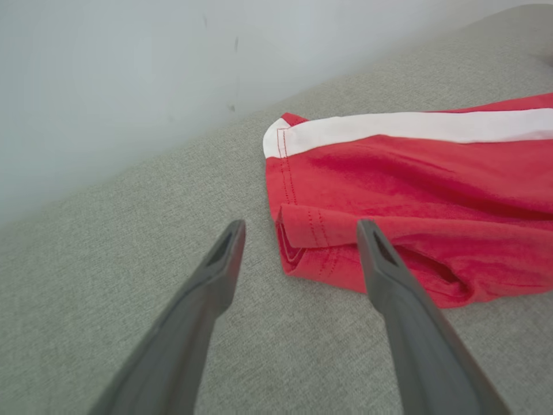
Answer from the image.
Q: What's the 3D distance the spot at x=143, y=112 to the spot at x=216, y=183?
A: 210 mm
B: 315 mm
A: A
Q: What's the depth of the spot at x=459, y=106 in this frame?
A: 233 mm
B: 353 mm
A: A
Q: Range to the spot at x=295, y=211?
A: 74 mm
B: 149 mm
A: B
Q: If you measured straight from the spot at x=295, y=211 to the spot at x=459, y=106 with a ruler, what would you get?
A: 579 mm
B: 338 mm
C: 198 mm
D: 990 mm
A: C
Q: The spot at x=216, y=183 — depth?
A: 211 mm
B: 339 mm
C: 131 mm
A: A
